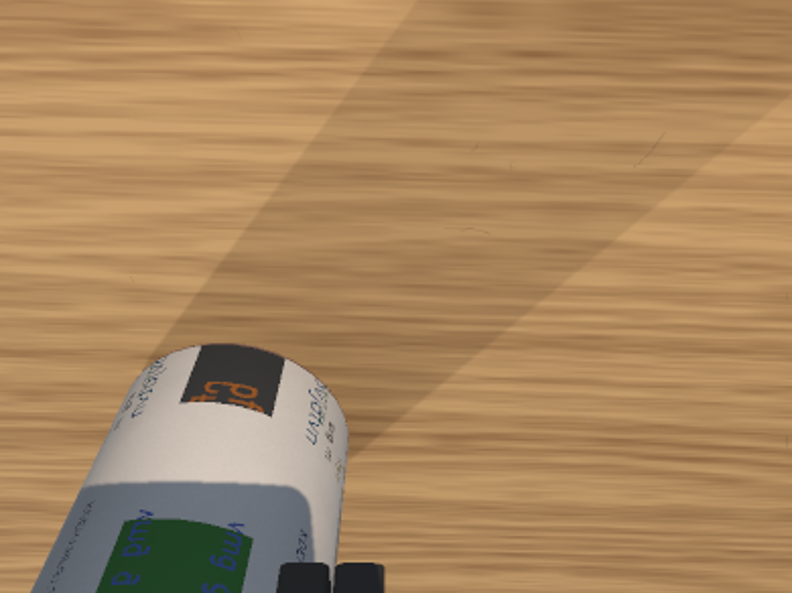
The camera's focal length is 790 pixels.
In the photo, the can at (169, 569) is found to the left of the gripper.
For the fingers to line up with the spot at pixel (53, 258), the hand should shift 9 centimetres to the left.
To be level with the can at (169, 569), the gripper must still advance 3 centimetres.
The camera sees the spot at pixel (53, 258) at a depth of 23 centimetres.
